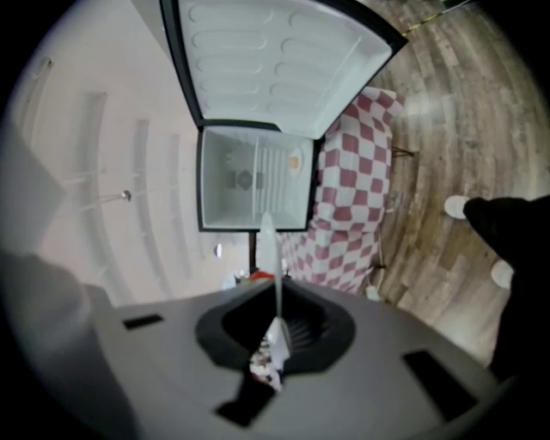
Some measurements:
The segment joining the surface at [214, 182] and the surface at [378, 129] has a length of 0.73 m.
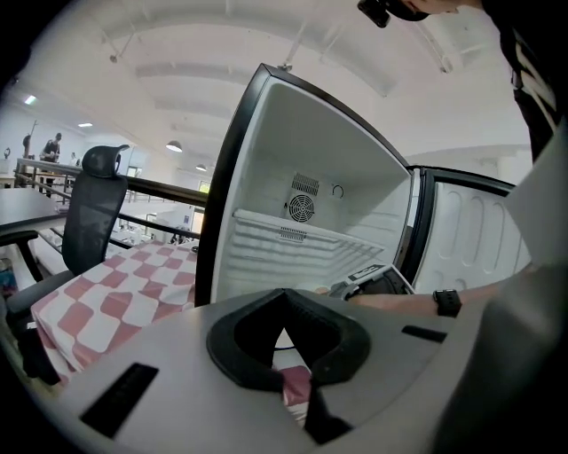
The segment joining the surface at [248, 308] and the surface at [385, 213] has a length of 0.37 m.
